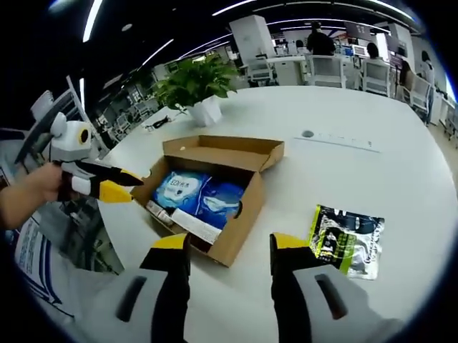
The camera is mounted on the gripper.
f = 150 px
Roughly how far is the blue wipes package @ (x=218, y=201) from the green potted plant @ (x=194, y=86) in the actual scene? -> Approx. 43.4 cm
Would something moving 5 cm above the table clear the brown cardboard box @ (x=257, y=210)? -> No
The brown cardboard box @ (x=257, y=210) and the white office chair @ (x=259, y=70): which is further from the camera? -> The white office chair
